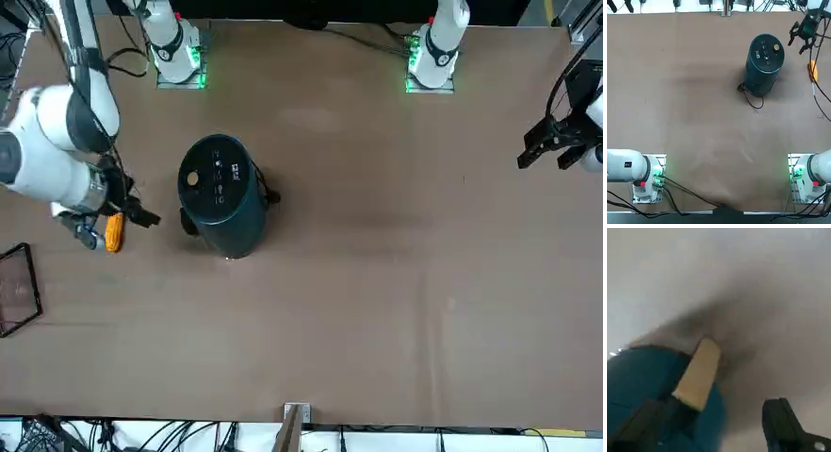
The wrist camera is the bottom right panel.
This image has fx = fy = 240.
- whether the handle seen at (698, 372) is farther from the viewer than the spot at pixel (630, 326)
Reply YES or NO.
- NO
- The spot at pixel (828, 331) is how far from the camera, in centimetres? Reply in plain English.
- Along the camera's viewing axis, the spot at pixel (828, 331) is 32.9 centimetres out.
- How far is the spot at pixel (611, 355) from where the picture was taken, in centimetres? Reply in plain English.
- The spot at pixel (611, 355) is at a depth of 39.1 centimetres.
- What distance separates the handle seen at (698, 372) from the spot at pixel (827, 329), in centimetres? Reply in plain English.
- The distance separating the handle seen at (698, 372) and the spot at pixel (827, 329) is roughly 19.3 centimetres.
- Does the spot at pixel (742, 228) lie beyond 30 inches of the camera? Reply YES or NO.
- NO
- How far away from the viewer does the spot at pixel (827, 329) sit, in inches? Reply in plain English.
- The spot at pixel (827, 329) sits 12.9 inches from the camera.
